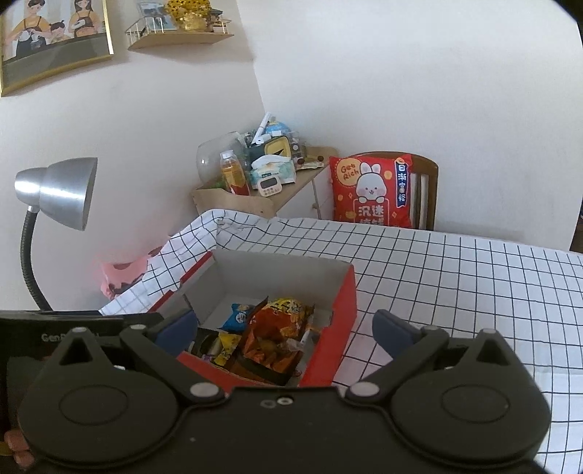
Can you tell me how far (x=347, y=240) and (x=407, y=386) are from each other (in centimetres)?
57.8

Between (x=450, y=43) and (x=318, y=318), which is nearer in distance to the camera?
(x=318, y=318)

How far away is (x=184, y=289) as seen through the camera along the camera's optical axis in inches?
17.37

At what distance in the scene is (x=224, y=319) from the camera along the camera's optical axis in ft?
1.587

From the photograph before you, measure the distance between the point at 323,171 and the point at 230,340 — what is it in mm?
855

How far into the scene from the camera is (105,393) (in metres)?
0.046

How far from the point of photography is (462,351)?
70 millimetres

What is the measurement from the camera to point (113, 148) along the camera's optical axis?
643 millimetres

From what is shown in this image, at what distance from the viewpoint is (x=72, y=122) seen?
0.512 metres

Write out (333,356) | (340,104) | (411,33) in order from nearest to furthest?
(333,356) → (411,33) → (340,104)

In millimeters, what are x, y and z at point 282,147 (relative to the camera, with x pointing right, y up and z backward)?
(-16, 420, -1083)

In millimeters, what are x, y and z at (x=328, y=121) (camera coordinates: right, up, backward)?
(191, 574, -1131)

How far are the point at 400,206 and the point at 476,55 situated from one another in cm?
74.0

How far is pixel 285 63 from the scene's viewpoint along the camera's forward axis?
1.045 metres

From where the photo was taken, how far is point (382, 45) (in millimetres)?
815

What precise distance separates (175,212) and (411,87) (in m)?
1.027

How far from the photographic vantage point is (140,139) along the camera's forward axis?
71.9 cm

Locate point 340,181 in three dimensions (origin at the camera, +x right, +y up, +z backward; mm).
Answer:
(230, 280, -1104)

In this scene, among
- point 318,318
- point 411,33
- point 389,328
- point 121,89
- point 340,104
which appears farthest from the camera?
point 340,104

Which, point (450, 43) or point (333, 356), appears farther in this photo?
point (450, 43)

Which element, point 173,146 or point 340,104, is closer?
point 173,146

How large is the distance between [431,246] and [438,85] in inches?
29.50

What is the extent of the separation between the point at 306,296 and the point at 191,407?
1.349 ft
